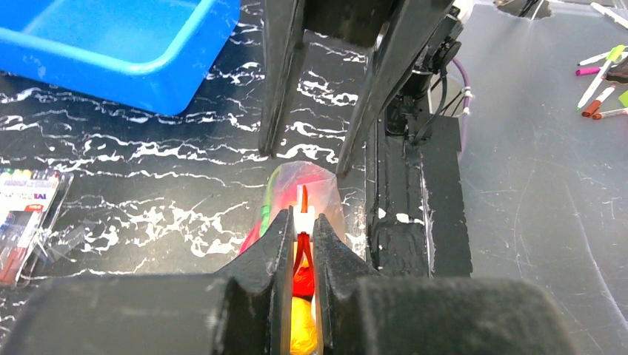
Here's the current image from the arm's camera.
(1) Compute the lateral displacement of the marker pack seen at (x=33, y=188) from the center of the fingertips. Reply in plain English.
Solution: In the left-right direction, the marker pack seen at (x=33, y=188) is displaced from the claw by 34.7 cm left.
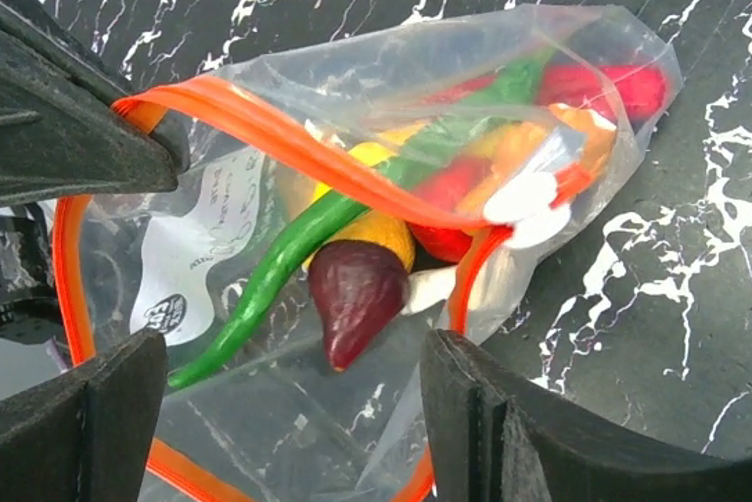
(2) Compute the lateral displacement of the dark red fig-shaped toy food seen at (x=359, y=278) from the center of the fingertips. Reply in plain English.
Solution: In the left-right direction, the dark red fig-shaped toy food seen at (x=359, y=278) is displaced from the claw by 2.6 cm right.
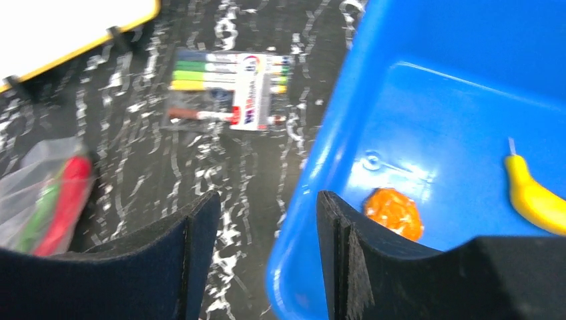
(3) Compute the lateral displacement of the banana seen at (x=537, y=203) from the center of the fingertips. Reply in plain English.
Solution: In the left-right direction, the banana seen at (x=537, y=203) is displaced from the claw by 25.3 cm right.
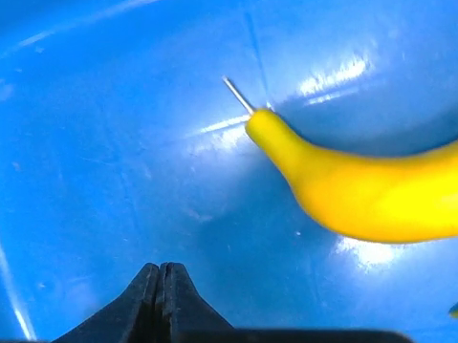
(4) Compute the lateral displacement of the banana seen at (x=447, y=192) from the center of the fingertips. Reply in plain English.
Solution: In the left-right direction, the banana seen at (x=447, y=192) is displaced from the claw by 9.4 cm right.
